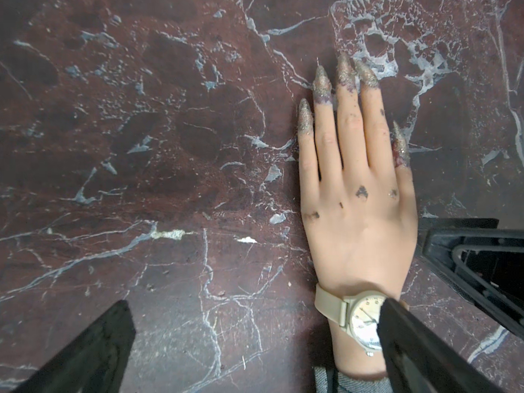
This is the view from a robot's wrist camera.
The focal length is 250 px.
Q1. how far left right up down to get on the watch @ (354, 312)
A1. Right by 65 millimeters; down by 64 millimeters

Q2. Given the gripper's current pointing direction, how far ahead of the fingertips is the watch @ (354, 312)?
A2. 44 millimeters

